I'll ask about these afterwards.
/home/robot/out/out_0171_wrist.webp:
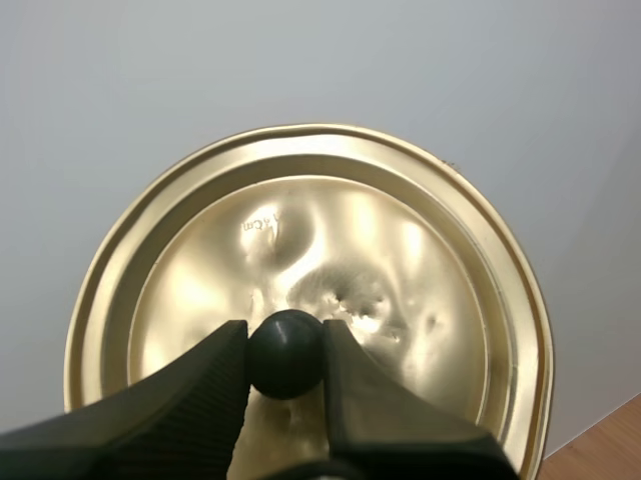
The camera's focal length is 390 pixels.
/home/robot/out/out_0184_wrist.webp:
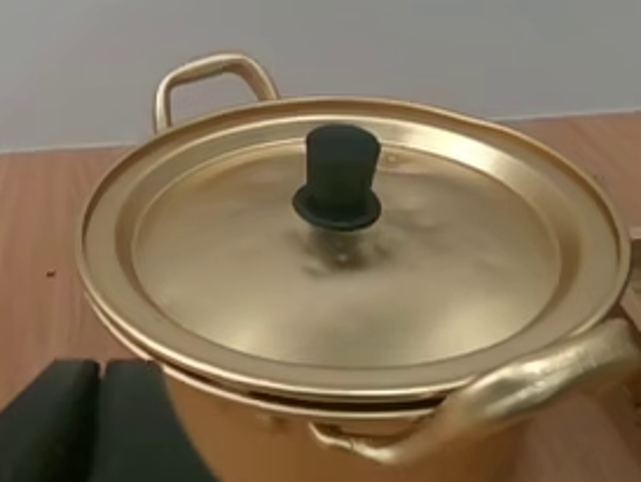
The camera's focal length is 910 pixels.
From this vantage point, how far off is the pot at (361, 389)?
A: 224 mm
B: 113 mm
A

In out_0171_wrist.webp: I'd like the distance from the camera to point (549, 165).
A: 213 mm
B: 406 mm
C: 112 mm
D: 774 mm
B

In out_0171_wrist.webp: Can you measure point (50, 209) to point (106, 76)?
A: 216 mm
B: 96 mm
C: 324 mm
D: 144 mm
D

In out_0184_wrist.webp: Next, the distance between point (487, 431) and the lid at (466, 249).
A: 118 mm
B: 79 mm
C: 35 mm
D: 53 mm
B

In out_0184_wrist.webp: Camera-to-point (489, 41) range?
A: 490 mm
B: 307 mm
A

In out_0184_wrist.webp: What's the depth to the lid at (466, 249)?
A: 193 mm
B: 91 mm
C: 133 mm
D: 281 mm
D

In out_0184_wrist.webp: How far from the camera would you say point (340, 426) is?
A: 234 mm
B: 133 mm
A

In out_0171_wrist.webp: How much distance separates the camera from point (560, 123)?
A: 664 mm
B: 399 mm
B

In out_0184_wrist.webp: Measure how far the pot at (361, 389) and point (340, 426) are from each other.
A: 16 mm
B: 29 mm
A

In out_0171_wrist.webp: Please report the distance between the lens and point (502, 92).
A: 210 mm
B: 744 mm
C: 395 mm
C

